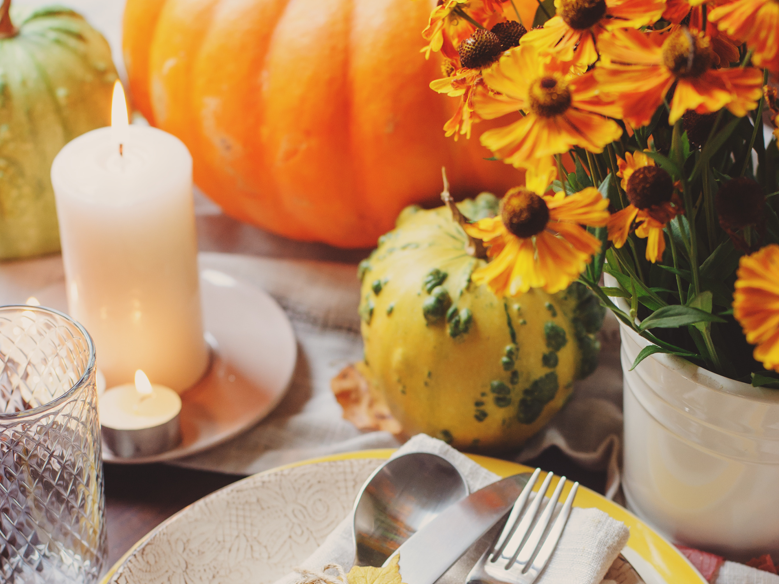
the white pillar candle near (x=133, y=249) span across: 64 millimeters
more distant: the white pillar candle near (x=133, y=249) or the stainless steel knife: The white pillar candle
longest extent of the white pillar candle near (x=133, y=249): 144 millimeters
